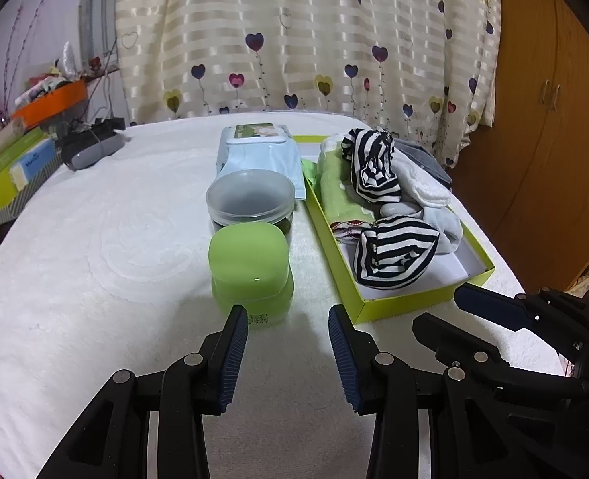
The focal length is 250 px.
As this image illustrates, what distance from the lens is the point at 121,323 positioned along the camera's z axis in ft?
0.50

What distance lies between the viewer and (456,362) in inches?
3.44

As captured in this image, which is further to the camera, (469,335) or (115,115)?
(115,115)

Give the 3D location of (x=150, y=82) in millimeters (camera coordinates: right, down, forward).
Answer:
(-394, -443, 501)

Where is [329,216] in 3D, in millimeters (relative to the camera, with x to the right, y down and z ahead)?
(30, -20, 212)

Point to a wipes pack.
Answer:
(258, 152)

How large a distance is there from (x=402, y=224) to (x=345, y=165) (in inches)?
3.38

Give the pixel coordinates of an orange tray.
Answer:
(52,99)

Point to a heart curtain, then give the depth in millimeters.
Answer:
[307,43], 578 millimeters

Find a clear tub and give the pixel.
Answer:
[251, 204]

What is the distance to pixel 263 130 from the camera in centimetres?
26.3

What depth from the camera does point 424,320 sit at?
11.6 cm

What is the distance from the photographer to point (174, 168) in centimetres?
33.3

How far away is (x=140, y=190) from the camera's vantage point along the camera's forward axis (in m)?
0.29

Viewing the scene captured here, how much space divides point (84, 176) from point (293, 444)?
0.51m

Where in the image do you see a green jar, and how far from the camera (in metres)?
(250,264), 0.134 metres

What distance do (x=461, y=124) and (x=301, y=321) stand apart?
1.00 meters

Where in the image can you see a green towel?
(341, 192)

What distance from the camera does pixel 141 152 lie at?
38.1 cm

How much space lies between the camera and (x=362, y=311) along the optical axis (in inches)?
6.23

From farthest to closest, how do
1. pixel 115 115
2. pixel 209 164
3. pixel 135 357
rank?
pixel 115 115, pixel 209 164, pixel 135 357

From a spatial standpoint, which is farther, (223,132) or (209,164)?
(209,164)

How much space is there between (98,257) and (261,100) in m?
0.70
